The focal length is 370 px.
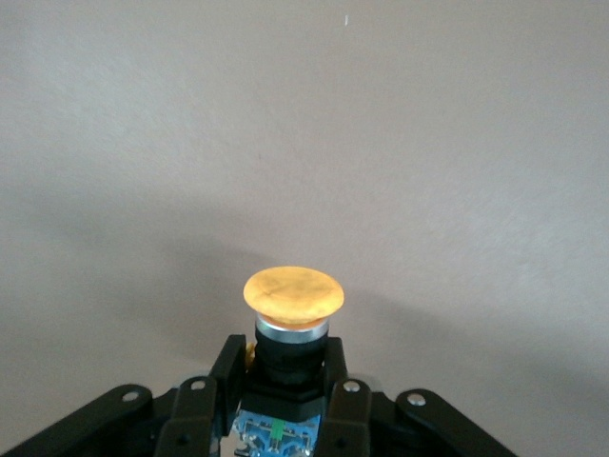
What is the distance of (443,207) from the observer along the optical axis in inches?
9.70

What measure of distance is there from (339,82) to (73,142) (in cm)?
18.8

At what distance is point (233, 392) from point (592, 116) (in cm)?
27.5

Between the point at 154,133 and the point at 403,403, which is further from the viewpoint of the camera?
the point at 154,133

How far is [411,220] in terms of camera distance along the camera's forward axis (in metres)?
0.25

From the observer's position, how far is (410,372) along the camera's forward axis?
0.25 metres

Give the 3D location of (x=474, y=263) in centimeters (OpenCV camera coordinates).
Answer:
(11.2, 2.1, 24.7)

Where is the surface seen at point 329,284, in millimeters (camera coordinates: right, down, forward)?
(9, 21, 149)

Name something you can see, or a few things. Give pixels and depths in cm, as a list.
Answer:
- button (292,295): 14.0 cm

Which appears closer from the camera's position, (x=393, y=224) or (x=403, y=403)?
(x=403, y=403)

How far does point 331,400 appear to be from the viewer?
0.11m

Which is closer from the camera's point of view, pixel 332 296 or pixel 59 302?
pixel 332 296

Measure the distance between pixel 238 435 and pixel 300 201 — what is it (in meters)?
0.15

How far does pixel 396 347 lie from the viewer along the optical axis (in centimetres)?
25.1

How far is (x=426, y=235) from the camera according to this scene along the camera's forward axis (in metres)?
0.25

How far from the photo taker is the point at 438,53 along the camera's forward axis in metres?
0.24

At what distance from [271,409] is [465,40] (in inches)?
9.81

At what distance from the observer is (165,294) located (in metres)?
0.26
